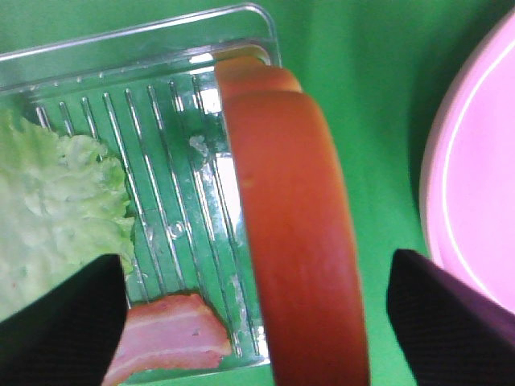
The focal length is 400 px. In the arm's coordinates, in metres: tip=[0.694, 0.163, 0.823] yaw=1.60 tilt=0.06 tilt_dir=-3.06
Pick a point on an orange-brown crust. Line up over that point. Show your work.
Orange-brown crust: pixel (293, 241)
Where the gripper would land: (253, 184)
Gap right in the picture ≈ 0.004 m
Gap up in the picture ≈ 0.037 m, after correcting for the viewing angle (in raw pixels, the point is below the landing spot)
Picture right, in the arm's axes = (cos(yaw), sin(yaw)) = (cos(1.60), sin(1.60)) = (-0.029, 1.000)
Picture up, in the arm's axes = (-sin(yaw), cos(yaw)) = (-1.000, -0.029)
Move = gap right × picture right + gap up × picture up = 0.004 × (-0.029, 1.000) + 0.037 × (-1.000, -0.029) = (-0.037, 0.003) m
Target = tip + move = (0.694, 0.163) + (-0.037, 0.003) = (0.657, 0.166) m
Distance to move = √((-0.037)² + 0.003²) = 0.037 m
Lined up before moving (within 0.02 m)? 0.037 ≥ 0.02, so no
